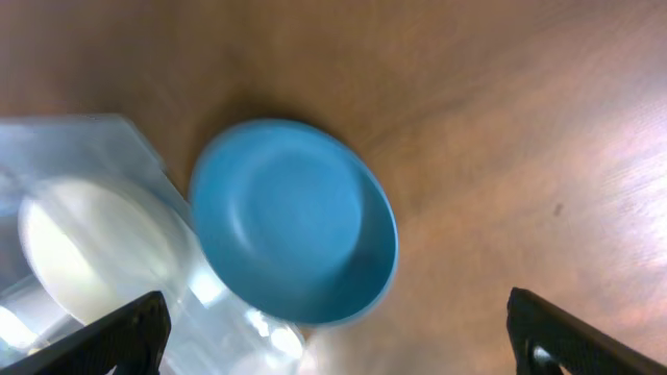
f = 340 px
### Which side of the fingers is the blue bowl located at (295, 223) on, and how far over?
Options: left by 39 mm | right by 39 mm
left by 39 mm

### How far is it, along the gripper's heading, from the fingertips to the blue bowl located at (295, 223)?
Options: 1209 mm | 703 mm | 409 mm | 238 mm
238 mm

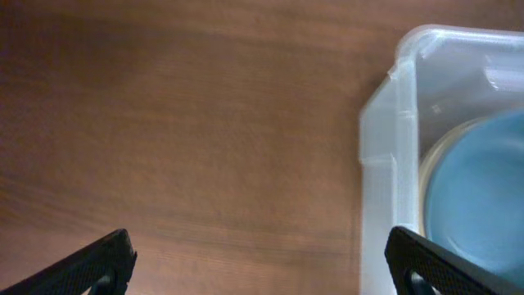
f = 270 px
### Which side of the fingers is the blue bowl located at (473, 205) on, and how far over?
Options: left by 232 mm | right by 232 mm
right by 232 mm

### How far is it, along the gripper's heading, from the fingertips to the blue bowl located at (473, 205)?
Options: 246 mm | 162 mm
162 mm

